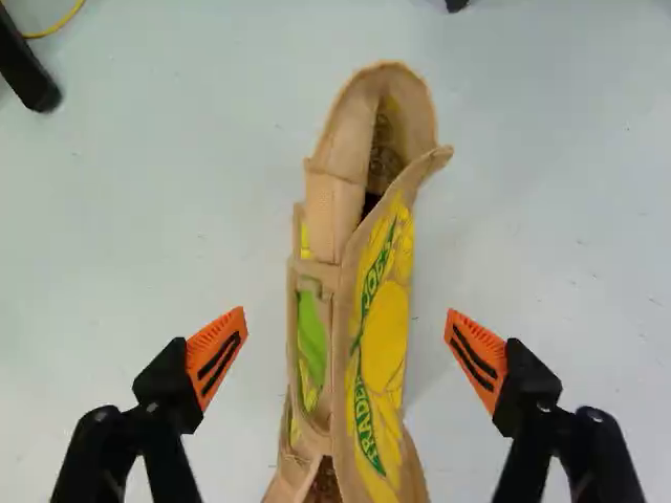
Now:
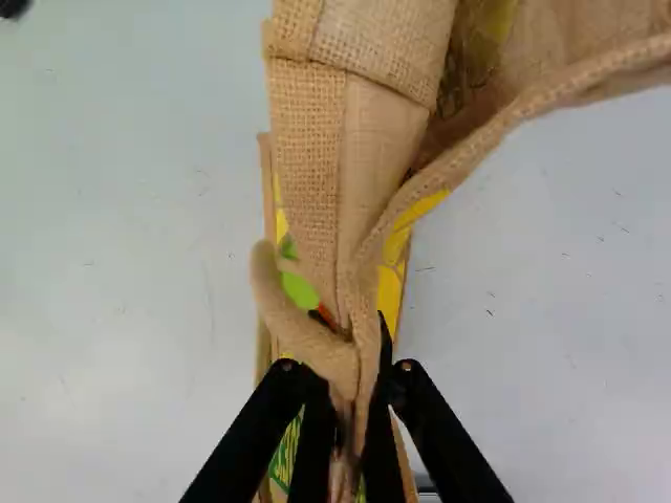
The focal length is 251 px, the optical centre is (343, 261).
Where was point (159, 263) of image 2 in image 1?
[160, 323]
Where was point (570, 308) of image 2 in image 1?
[555, 353]
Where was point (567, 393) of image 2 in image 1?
hidden
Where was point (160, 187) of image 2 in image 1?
[166, 253]
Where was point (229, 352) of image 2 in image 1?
[222, 410]
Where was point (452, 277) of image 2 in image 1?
[437, 326]
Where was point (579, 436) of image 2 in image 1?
hidden
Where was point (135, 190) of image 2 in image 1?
[143, 256]
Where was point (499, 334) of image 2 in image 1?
hidden
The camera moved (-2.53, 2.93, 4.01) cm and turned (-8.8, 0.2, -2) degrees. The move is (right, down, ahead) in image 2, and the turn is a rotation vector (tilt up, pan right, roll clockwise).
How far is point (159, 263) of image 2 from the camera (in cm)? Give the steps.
Same point in image 1: (160, 323)
Lens distortion: small
With the camera's turn undone = (160, 323) rotated by (8.8, -0.2, 2) degrees = (162, 277)
Parallax in y = 277 − 263 = 14 px
Pixels from centre = 277 − 261 = 16 px
Depth = (focal length × move down − pixels from centre × move ahead) ÷ parallax = (251 × 2.93 − 16 × 4.01) ÷ 14 = (735.43 − 64.16) ÷ 14 = 671.27 ÷ 14 = 47.9 cm
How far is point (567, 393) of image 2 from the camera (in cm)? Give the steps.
Same point in image 1: hidden, so can't triangulate
Depth by eye ≈ 53.0 cm
